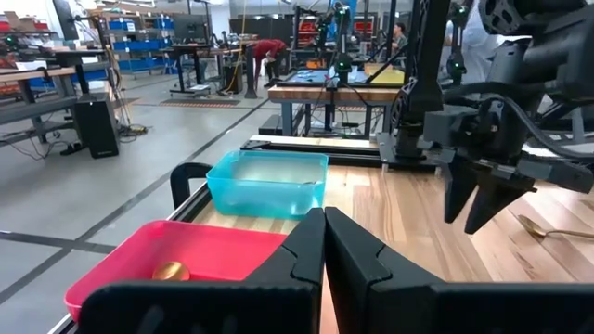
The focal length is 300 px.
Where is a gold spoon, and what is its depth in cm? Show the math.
Location: (172, 272)
Opposite edges: (154, 271), (188, 271)
Apparent size = 188 - 154 = 34 px
True size ≈ 3.7 cm
Distance from the camera = focal length * true size / apparent size = 300 * 3.7 / 34 = 32.6 cm
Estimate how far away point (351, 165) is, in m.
0.659
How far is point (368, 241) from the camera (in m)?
0.076
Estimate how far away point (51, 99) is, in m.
3.186
